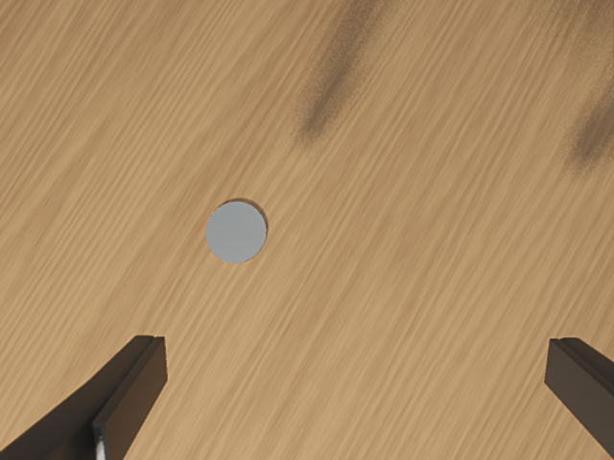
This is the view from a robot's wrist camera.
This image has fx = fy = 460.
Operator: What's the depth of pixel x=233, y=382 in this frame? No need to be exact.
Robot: Close to 17 centimeters.
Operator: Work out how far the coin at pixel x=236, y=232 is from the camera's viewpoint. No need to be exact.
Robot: Maybe 18 centimeters.
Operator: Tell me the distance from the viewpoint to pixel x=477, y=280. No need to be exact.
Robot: I'd estimate 17 centimeters.
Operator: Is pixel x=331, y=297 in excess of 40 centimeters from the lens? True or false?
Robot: false
